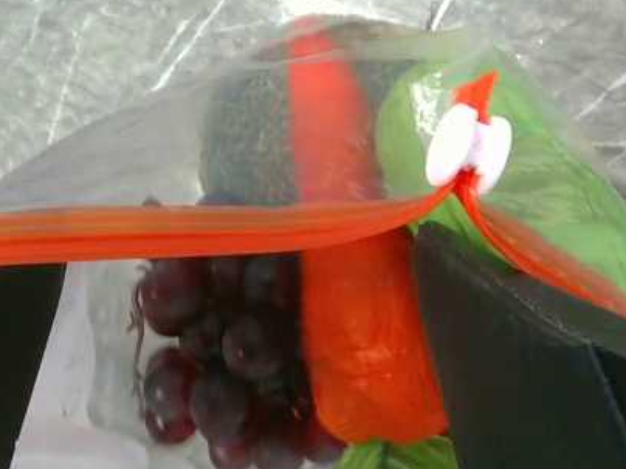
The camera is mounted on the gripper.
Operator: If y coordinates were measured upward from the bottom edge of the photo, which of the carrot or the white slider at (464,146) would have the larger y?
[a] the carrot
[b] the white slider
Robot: b
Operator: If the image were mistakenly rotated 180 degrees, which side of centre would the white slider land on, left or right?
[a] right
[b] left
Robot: b
